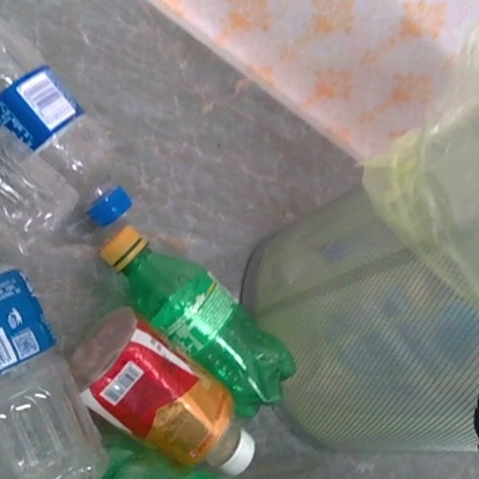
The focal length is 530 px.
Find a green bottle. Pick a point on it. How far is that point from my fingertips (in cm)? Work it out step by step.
Where the fingertips would meet: at (212, 405), depth ≈ 9.4 cm
Green bottle: at (177, 295), depth ≈ 35.6 cm
Ahead = object depth - fingertip depth = 35.6 - 9.4 = 26.2 cm
Right of the fingertips ≈ -2.0 cm
Down from the fingertips ≈ 2.4 cm
Distance = √(ahead² + right² + down²) = √(26.2² + (-2.0)² + 2.4²) = 26.4 cm
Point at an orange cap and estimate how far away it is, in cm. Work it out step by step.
Position in the image: (121, 251)
Edges: (107, 263), (137, 233)
Size in pixels = √((137 - 107)² + (263 - 233)²) = 42 px
True size ≈ 2.9 cm
Distance = focal length · true size / size in pixels = 530 · 2.9 / 42 = 36.6 cm
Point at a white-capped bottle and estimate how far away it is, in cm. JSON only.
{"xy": [37, 456], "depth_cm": 25.8}
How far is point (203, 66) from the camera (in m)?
0.562
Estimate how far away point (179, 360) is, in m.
0.323
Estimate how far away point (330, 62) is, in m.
0.631
